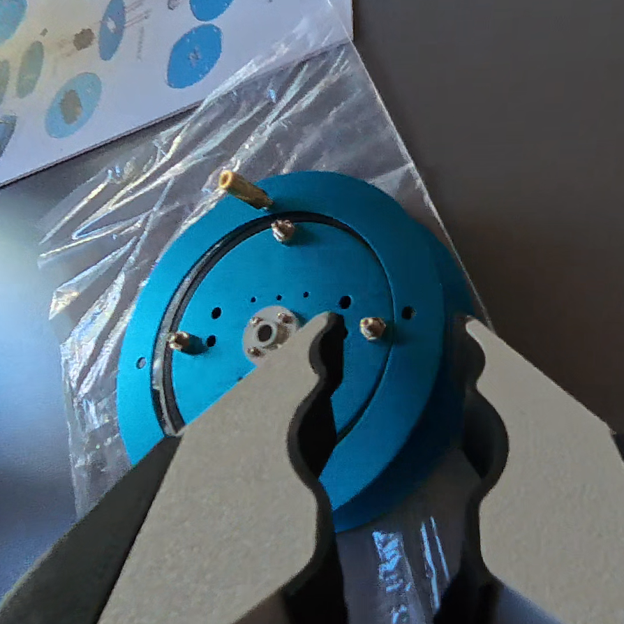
Tell me the distance from the viewpoint to pixel (x=130, y=298). In cm, please. -> About 26.3 centimetres.
What's the distance from my viewpoint to pixel (x=623, y=252)? In cm, please. -> About 15.7 centimetres.
Would you say pixel (x=267, y=605) is behind pixel (x=163, y=223), depth-wise, from the camera's view? -> No.
How far does the camera sit from pixel (x=24, y=565)? In cm, please. -> About 23.7 centimetres.
Who is nearer to the camera, pixel (x=542, y=415) or pixel (x=529, y=214)? -> Pixel (x=542, y=415).
how far pixel (x=542, y=415) from pixel (x=623, y=252)
In cm, please. -> About 9.1 centimetres.
